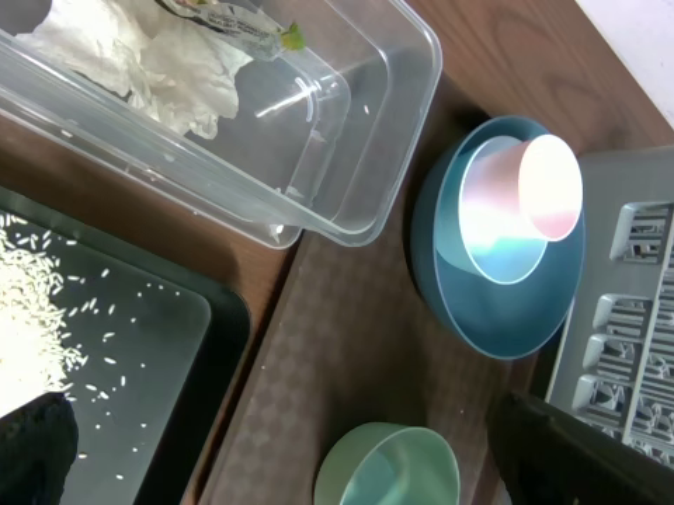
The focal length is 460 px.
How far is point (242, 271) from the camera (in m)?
0.311
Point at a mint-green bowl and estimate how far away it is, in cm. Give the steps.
Pixel: (389, 465)
Edges: (323, 463), (455, 463)
Size in the image = 455 − 323 = 132 px
Actual size ≈ 10.4 cm
Distance = focal length × actual size ÷ size in the image = 460 × 10.4 ÷ 132 = 36.2 cm
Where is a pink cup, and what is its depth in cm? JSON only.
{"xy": [523, 197], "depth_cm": 31.1}
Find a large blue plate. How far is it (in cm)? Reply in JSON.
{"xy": [504, 317], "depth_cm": 41.2}
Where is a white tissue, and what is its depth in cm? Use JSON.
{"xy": [142, 51], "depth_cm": 23.8}
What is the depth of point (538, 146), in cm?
31.7
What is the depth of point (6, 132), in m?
0.242
